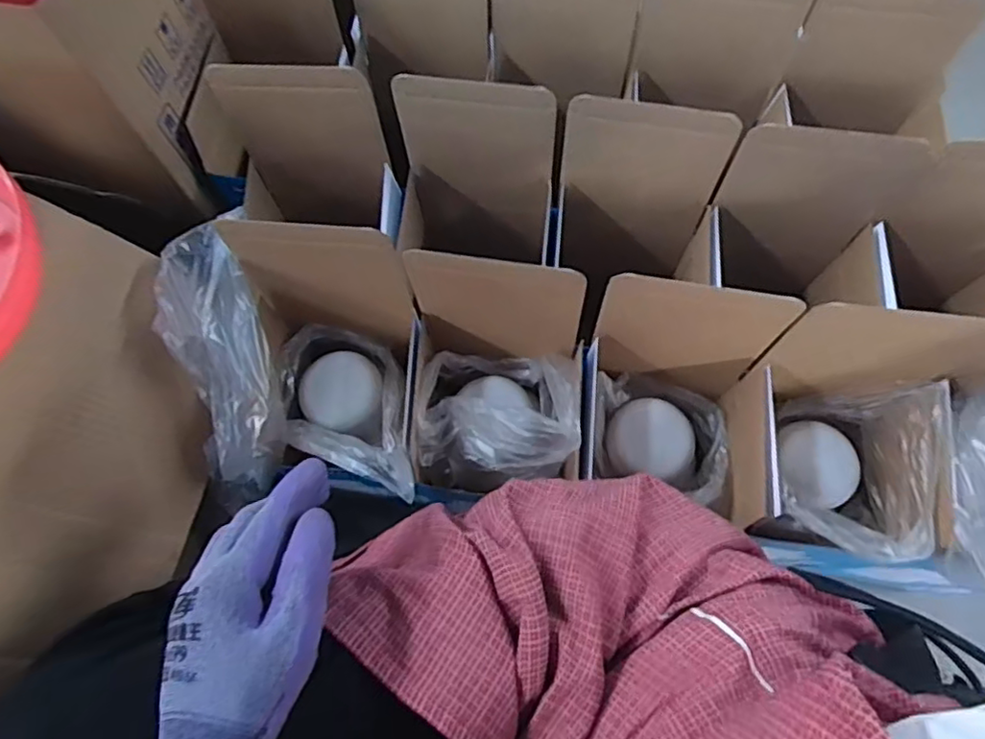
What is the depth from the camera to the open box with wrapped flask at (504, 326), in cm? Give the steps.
Edges: (409, 282), (585, 282)
True size parallel to the image plane: about 14.6 cm
Size in the image = 585 - 409 = 176 px
Focal length: about 630 px
Distance from the camera = focal length * true size / size in the image = 630 * 14.6 / 176 = 52.3 cm
